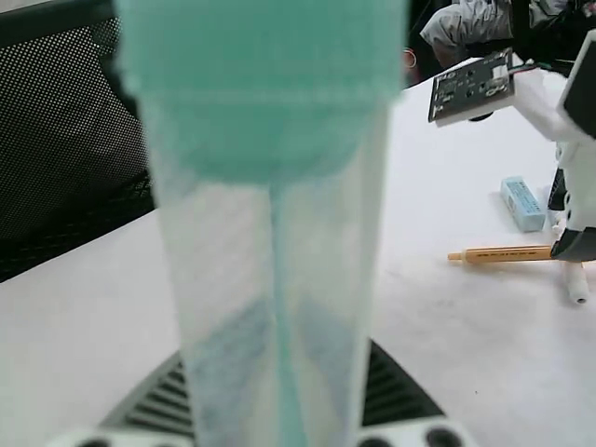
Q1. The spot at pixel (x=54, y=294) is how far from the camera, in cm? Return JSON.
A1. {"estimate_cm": 35.6}

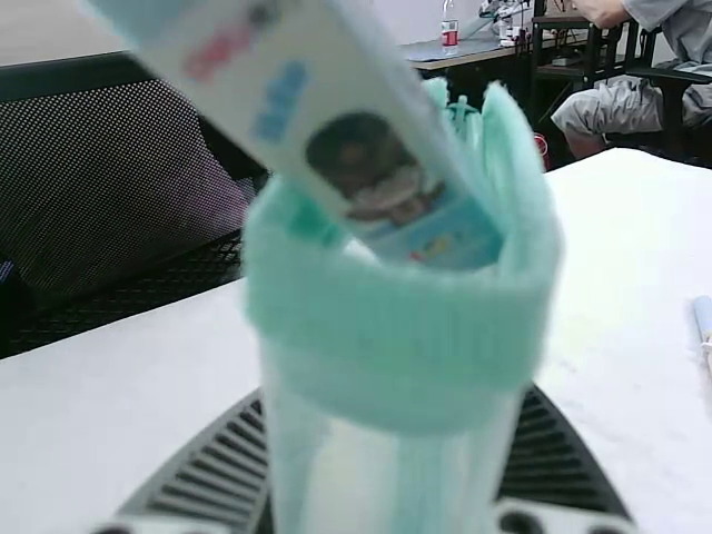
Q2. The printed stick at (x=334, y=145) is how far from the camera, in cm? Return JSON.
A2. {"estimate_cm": 9.7}

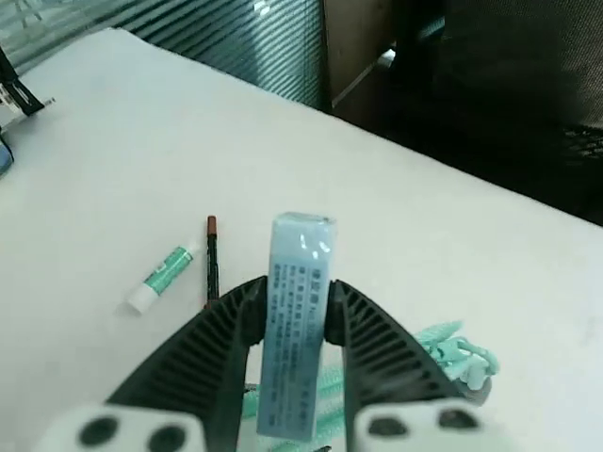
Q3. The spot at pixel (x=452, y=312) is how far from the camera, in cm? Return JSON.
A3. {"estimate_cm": 37.6}

